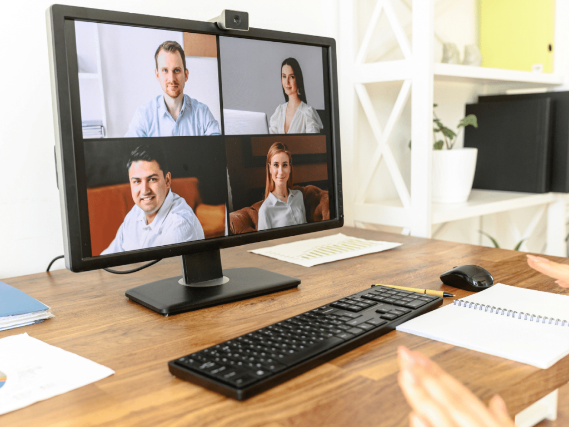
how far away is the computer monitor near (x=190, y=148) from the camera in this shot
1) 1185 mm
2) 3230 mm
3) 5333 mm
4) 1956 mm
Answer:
1
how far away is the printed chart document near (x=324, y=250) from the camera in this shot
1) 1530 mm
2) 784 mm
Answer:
1
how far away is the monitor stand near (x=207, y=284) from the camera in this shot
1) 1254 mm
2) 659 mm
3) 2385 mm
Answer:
1
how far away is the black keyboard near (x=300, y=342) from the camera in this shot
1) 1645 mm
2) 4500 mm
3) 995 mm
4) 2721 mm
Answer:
3
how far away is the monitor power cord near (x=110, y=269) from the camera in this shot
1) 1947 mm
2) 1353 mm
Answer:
2
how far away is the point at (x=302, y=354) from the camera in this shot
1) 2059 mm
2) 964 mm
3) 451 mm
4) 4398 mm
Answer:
2
